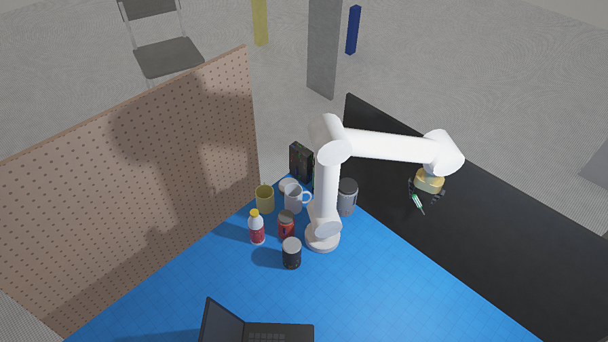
What's the depth to the jar located at (347, 197)?
[A] 4.7 feet [B] 2.4 feet
A

Does the camera see the bottle located at (256, 228) at a greater distance than the spot at (220, 313)?
[A] No [B] Yes
B

Which has the larger depth value, the can located at (292, 253) or the spot at (382, 148)?
[A] the can located at (292, 253) [B] the spot at (382, 148)
A

I want to know how far the spot at (224, 71) is from the camera.
[A] 11.1 feet [B] 7.5 feet [C] 5.0 feet
C

Is the spot at (383, 252) more than 8.8 feet from where the picture was taken?
[A] No [B] Yes
A

Is the spot at (328, 150) less than 1 foot away from where the picture was taken?
[A] No [B] Yes
A

How do the spot at (208, 322) and the spot at (163, 217) compare, which is closer to the camera?
[A] the spot at (163, 217) [B] the spot at (208, 322)
B

